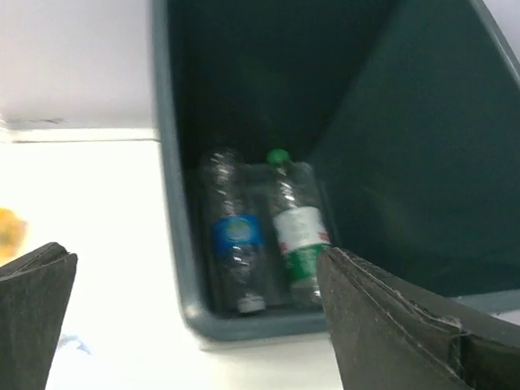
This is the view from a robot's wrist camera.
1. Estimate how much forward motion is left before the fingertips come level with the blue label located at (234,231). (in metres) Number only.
0.234
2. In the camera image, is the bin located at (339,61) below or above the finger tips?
above
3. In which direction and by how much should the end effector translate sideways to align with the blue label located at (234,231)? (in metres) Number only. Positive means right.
0.044
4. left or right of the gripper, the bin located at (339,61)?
right
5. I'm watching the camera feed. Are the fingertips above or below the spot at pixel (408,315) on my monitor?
above
